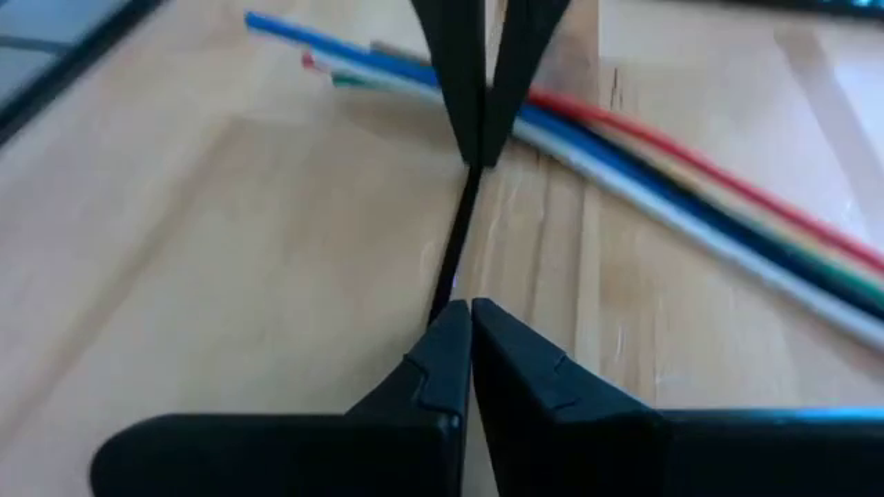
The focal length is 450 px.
Distance between end-effector fingertips and the black strip at (x=474, y=180)? No need to be exact. Use a full sentence.
The Euclidean distance from the gripper fingertips to the black strip at (x=474, y=180) is 62 mm.
